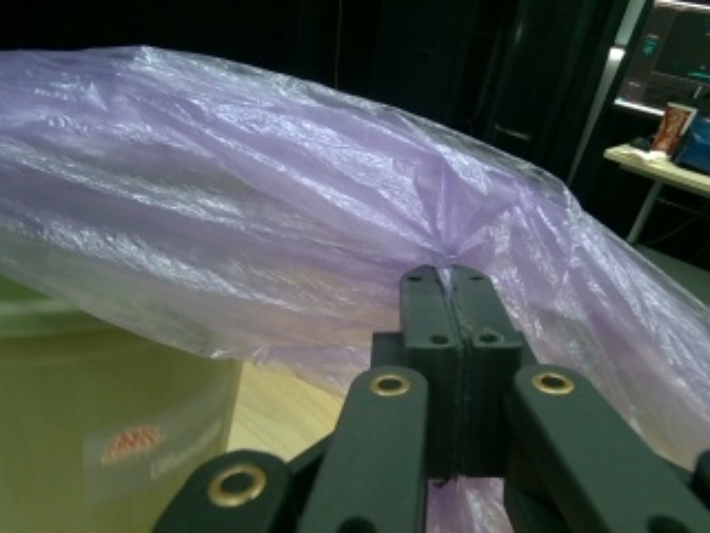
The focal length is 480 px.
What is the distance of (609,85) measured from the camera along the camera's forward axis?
175.8 centimetres

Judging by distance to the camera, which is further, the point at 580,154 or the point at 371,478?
the point at 580,154

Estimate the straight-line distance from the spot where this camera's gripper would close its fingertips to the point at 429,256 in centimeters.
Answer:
2.1

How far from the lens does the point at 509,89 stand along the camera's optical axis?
1.50 meters

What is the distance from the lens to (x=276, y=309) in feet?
0.45

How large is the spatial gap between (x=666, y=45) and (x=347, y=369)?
1.82m

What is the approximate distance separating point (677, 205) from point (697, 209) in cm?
7.0

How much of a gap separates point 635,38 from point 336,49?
1002 millimetres

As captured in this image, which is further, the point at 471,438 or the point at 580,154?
the point at 580,154

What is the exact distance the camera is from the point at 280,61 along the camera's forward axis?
1528 mm

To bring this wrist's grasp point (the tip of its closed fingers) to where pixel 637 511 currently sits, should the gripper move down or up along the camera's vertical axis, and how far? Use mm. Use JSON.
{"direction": "down", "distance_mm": 17}

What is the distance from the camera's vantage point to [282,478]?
56 millimetres

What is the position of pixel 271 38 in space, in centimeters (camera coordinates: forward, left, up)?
(148.7, 24.8, 69.0)

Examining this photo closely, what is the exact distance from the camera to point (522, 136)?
1577 millimetres

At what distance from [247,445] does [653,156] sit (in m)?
1.42

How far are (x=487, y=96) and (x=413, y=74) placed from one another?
25.5 cm

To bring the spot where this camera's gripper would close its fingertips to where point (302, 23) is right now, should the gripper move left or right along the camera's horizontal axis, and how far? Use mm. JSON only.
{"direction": "left", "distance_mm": 171}

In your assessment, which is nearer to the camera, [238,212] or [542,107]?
[238,212]

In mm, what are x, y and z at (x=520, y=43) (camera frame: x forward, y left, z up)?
(1432, -508, 684)

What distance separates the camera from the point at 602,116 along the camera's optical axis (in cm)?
177.9

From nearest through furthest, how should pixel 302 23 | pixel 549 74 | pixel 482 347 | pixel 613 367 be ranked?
pixel 482 347
pixel 613 367
pixel 302 23
pixel 549 74

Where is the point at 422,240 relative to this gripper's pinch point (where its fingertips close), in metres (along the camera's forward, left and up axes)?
(0.018, 0.001, 0.013)

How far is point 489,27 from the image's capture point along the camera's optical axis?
4.910ft

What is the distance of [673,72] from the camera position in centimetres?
147.0

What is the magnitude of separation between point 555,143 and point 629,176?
13.16 inches

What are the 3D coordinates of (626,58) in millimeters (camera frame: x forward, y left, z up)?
(1566, -932, 712)

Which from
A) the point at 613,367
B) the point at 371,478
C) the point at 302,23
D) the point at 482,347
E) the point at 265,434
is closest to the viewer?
the point at 371,478
